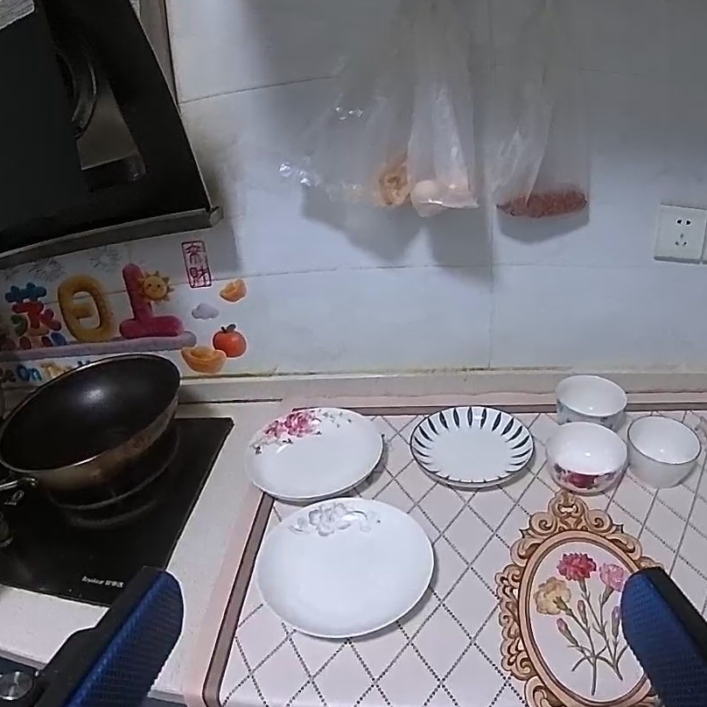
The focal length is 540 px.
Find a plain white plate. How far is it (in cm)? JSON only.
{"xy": [344, 568], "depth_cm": 63.5}
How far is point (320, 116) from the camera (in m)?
0.609
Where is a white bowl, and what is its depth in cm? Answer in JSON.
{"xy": [665, 449], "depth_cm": 73.1}
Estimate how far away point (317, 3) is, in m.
0.567
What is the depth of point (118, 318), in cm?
88.2
